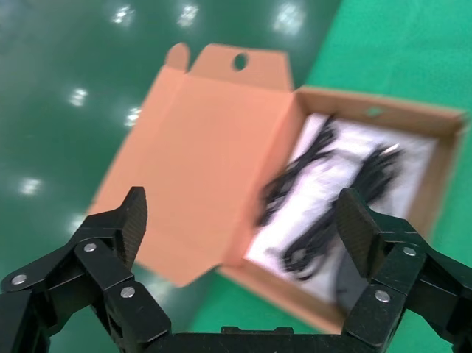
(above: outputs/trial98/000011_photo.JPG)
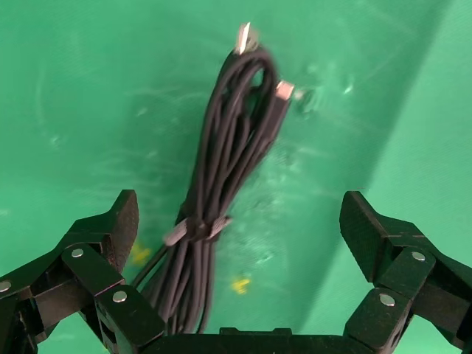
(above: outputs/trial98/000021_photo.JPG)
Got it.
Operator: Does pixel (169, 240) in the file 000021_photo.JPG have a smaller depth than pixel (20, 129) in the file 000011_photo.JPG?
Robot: Yes.
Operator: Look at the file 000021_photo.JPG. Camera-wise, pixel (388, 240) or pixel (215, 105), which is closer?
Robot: Pixel (388, 240).
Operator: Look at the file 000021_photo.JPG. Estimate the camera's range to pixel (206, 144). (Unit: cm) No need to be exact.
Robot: About 15 cm.
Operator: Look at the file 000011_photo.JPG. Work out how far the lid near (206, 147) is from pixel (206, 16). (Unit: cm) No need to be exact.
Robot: About 26 cm.
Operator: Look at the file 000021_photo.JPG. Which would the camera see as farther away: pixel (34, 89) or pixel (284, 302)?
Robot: Pixel (284, 302).
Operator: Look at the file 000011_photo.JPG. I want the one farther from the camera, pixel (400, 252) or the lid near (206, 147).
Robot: The lid near (206, 147).
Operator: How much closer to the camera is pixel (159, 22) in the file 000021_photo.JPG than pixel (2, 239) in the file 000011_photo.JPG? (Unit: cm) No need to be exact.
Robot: 47 cm.
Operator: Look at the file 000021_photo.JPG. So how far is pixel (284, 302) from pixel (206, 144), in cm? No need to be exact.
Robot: About 12 cm.
